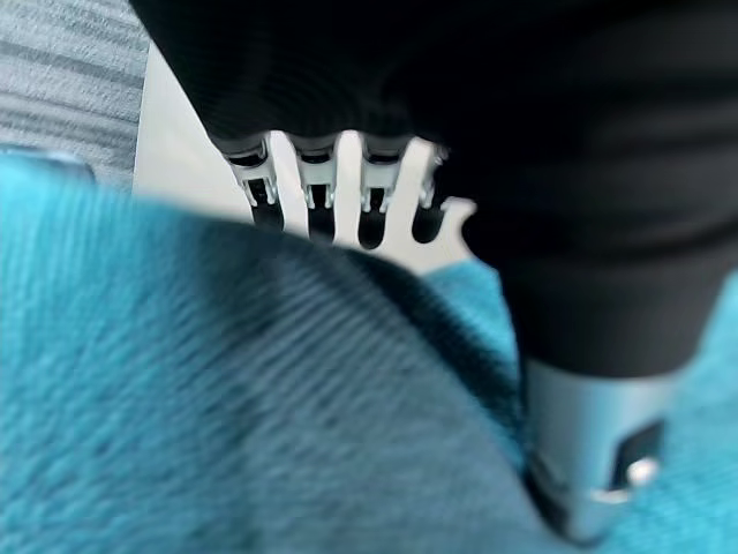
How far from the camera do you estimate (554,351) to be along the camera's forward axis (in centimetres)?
6.1

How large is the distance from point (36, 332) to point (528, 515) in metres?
0.121

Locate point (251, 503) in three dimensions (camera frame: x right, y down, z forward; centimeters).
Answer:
(-2.4, 4.0, 7.0)

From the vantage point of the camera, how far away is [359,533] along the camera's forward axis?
3.18 inches

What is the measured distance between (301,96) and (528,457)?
90mm

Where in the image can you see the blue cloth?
(174,392)

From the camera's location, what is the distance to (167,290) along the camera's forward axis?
89 mm

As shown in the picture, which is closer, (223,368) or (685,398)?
(223,368)

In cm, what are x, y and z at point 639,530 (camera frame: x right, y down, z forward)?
(6.5, 5.8, 8.9)

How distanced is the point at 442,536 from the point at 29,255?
11.7cm

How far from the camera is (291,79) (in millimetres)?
68

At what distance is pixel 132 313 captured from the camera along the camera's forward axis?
8.3 centimetres

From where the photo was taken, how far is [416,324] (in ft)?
0.330

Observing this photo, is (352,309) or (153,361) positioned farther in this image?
(352,309)

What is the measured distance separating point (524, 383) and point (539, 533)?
34mm

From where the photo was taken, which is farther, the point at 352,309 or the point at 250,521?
the point at 352,309

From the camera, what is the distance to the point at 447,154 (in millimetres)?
60

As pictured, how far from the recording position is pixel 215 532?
2.60 inches
